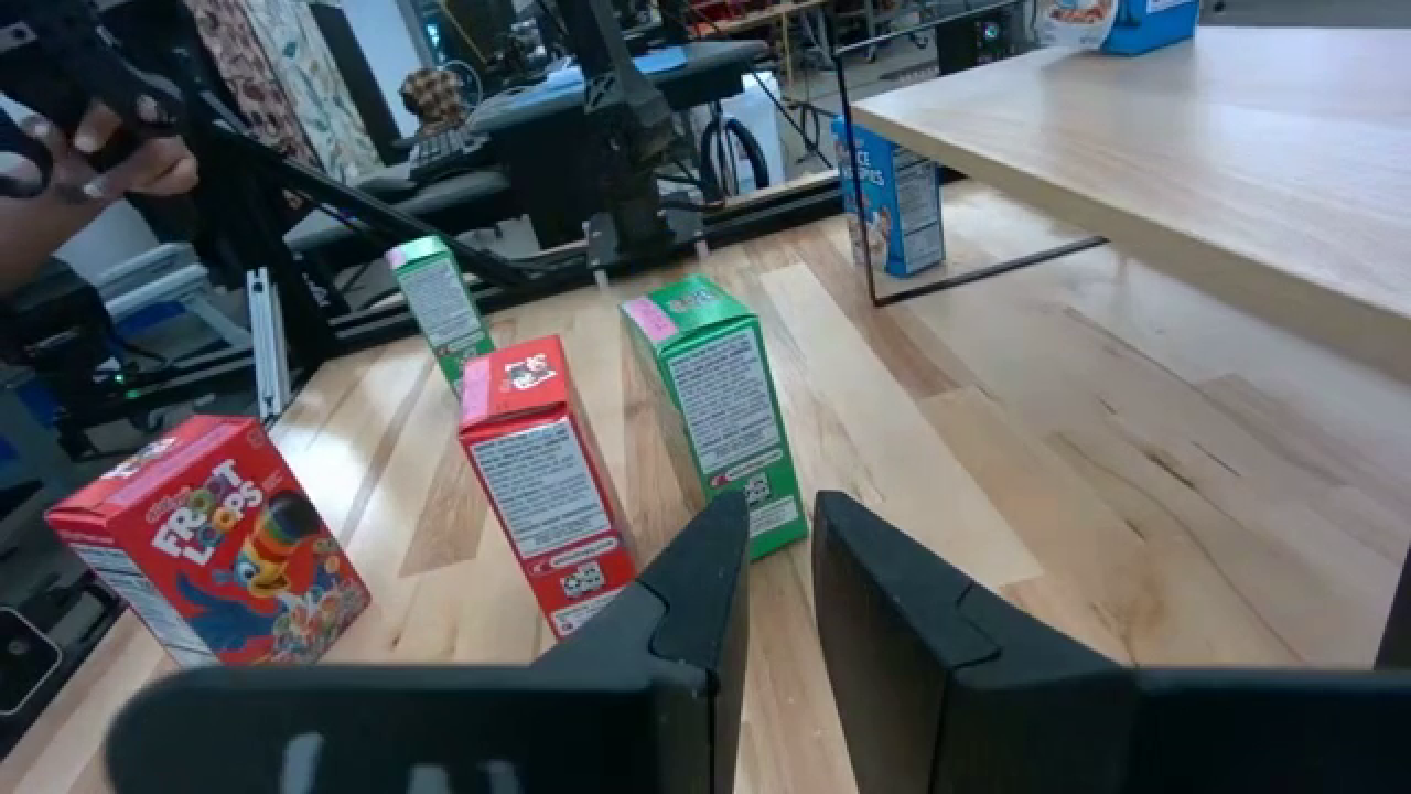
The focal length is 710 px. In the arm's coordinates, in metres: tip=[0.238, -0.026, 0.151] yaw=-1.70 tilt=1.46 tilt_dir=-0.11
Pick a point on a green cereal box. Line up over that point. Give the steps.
Green cereal box: at (693, 329)
Going straight down, the gripper lands: below the image
Error right in the image ≈ -0.026 m
Error up in the image ≈ 0.180 m
Image right, in the arm's axes = (cos(yaw), sin(yaw)) = (cos(-1.70), sin(-1.70)) = (-0.129, -0.992)
Image up, in the arm's axes = (-sin(yaw), cos(yaw)) = (0.992, -0.129)
Move = error right * image right + error up * image up = -0.026 * (-0.129, -0.992) + 0.180 * (0.992, -0.129) = (0.182, 0.003) m
New position = tip + move = (0.238, -0.026) + (0.182, 0.003) = (0.420, -0.023) m
Distance to move = sqrt(0.182^2 + 0.003^2) = 0.182 m
Lined up before moving (within 0.02 m)? 0.182 >= 0.02, so no
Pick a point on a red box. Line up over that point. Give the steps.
Red box: at (192, 528)
Going straight down, the gripper lands: below the image
Error right in the image ≈ -0.253 m
Error up in the image ≈ 0.155 m
Image right, in the arm's axes = (cos(yaw), sin(yaw)) = (cos(-1.70), sin(-1.70)) = (-0.129, -0.992)
Image up, in the arm's axes = (-sin(yaw), cos(yaw)) = (0.992, -0.129)
Move = error right * image right + error up * image up = -0.253 * (-0.129, -0.992) + 0.155 * (0.992, -0.129) = (0.186, 0.231) m
New position = tip + move = (0.238, -0.026) + (0.186, 0.231) = (0.424, 0.205) m
Distance to move = sqrt(0.186^2 + 0.231^2) = 0.297 m
Lined up before moving (within 0.02 m)? 0.297 >= 0.02, so no
